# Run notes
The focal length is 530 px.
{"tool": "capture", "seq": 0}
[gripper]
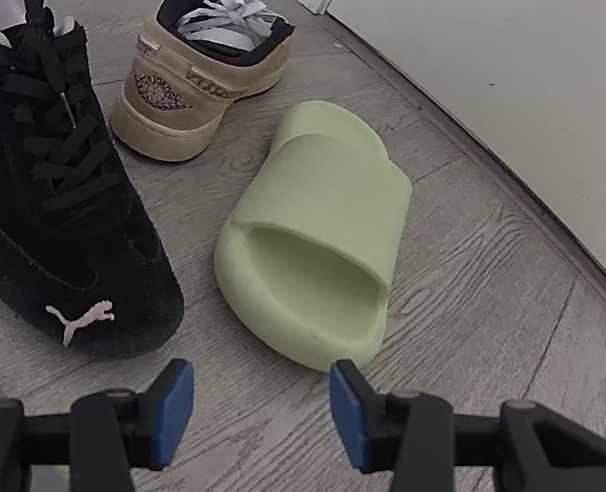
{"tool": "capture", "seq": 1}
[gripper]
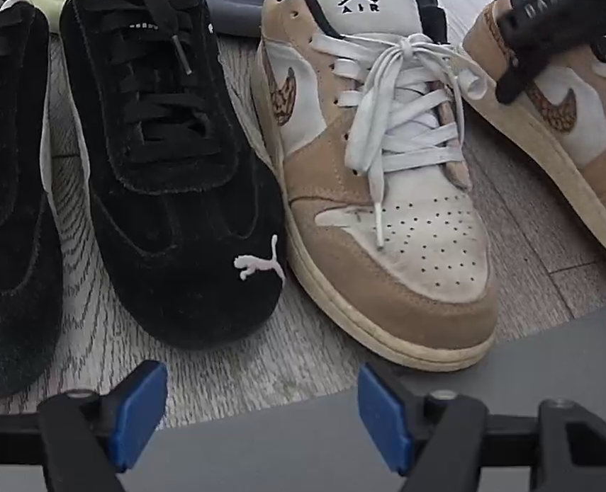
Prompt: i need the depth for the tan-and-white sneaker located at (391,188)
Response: 9.1 inches

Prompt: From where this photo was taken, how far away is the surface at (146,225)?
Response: 8.1 inches

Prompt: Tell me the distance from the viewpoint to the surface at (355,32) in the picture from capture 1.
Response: 9.8 inches

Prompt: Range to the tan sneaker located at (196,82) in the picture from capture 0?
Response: 11.6 inches

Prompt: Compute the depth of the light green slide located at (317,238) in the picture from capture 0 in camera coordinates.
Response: 10.9 inches

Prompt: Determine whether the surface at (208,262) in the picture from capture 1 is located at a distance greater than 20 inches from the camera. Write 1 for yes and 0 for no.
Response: 0

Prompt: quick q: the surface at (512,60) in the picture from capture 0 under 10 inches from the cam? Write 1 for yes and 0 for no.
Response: 0

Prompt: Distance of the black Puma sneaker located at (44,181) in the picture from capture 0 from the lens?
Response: 8.2 inches

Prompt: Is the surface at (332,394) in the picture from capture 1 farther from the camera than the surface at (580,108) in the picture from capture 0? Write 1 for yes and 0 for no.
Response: 0

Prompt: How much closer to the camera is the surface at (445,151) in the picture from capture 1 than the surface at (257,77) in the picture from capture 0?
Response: 3.4 inches

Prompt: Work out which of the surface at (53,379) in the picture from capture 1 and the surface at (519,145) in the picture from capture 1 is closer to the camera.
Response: the surface at (53,379) in the picture from capture 1

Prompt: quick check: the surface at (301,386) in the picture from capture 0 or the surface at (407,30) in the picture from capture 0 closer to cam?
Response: the surface at (301,386) in the picture from capture 0

